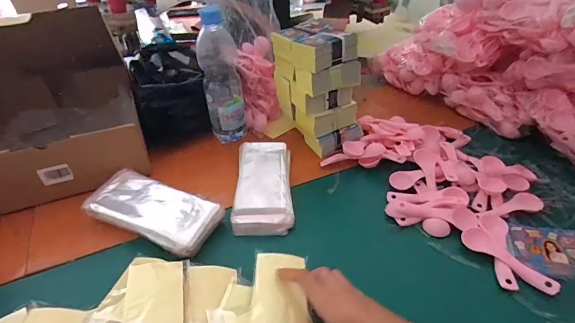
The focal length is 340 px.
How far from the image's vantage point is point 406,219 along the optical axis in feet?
1.61

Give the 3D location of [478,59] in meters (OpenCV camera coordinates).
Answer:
(0.361, -0.193, 0.646)

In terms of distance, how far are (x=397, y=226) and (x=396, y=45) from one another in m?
0.49

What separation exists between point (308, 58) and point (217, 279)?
348 mm

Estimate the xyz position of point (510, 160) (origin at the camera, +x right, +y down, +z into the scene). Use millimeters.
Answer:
(422, -1, 647)

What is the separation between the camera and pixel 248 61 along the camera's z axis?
2.259 ft

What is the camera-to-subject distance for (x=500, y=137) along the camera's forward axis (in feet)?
2.15

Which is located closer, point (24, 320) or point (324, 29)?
point (24, 320)

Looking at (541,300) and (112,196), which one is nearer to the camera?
(541,300)

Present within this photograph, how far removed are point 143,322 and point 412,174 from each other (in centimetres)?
44.0

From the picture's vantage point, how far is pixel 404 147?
0.58 meters

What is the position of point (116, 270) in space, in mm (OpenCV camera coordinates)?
(-235, 149, 466)

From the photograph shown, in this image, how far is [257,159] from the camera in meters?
0.58

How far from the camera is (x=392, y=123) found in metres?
0.64

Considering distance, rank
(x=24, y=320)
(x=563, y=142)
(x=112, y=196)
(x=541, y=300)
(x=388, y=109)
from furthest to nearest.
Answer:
(x=388, y=109), (x=563, y=142), (x=112, y=196), (x=541, y=300), (x=24, y=320)

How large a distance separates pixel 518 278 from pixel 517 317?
0.05 meters

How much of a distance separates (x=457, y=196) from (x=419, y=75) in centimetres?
35.0

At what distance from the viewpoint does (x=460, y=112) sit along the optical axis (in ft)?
2.34

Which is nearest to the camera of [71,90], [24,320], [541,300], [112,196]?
[24,320]

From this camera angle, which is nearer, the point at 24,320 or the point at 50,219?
the point at 24,320

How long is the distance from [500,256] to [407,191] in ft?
0.51

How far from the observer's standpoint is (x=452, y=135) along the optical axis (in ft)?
2.12

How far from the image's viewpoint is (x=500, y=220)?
47.3 centimetres
